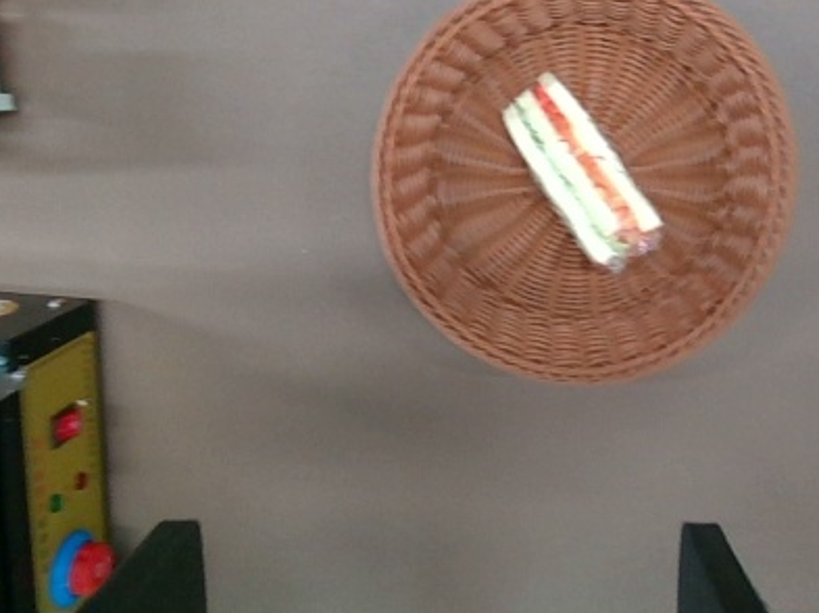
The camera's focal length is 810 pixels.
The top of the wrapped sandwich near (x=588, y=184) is 12.3 centimeters above the table.
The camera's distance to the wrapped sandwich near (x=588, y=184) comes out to 51.8 centimeters.
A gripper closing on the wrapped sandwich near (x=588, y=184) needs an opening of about 5.1 centimeters.
